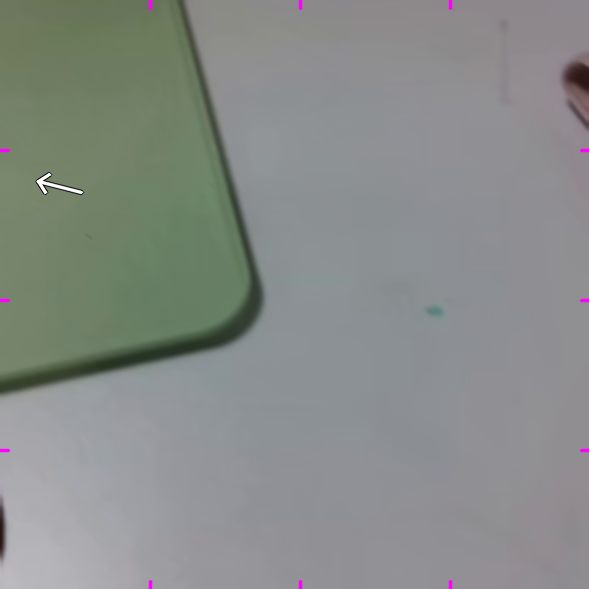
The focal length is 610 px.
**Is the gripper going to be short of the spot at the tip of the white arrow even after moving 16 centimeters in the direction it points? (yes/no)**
yes

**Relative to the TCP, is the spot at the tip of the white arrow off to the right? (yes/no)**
no

